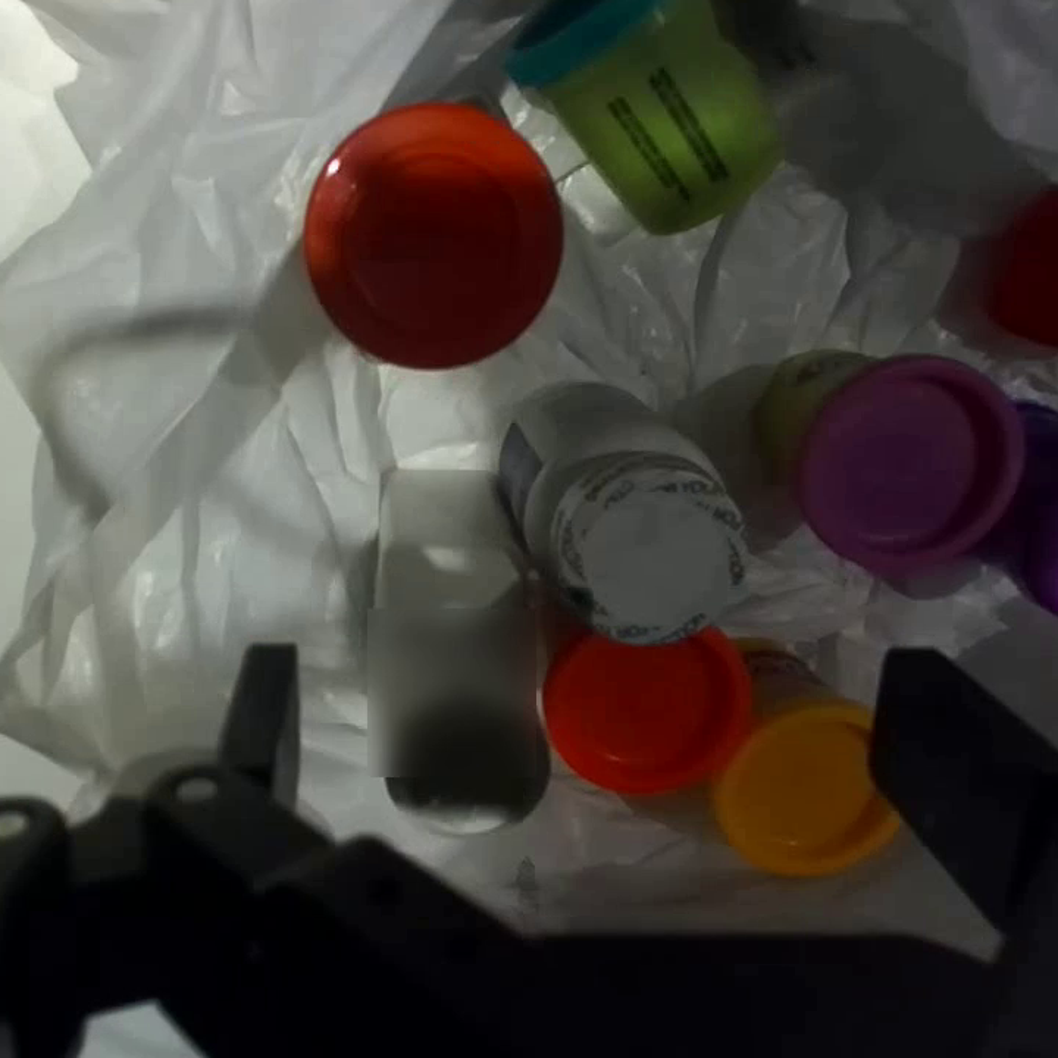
Query: Ignore everything else; how wide is the orange lid located at (431,215)?
Result: ~4.2 centimeters
Query: What's the camera depth reading for the orange lid located at (431,215)?
Result: ~17.6 centimeters
